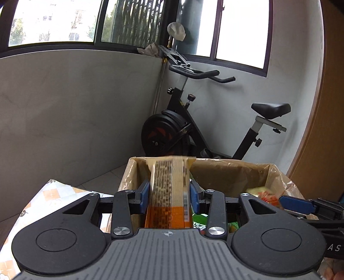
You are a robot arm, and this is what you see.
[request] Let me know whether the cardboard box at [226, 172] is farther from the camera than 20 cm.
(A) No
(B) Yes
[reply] (B) Yes
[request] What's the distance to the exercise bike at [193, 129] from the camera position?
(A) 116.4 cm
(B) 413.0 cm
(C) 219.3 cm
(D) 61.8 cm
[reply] (A) 116.4 cm
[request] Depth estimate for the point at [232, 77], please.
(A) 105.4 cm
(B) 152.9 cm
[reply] (A) 105.4 cm
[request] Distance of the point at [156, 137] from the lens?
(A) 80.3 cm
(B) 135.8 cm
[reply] (B) 135.8 cm
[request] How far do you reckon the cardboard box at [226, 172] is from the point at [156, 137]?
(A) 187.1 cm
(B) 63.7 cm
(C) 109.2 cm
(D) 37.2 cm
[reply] (C) 109.2 cm
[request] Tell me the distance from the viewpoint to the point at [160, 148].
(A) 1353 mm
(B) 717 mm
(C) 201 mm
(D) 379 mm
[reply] (A) 1353 mm
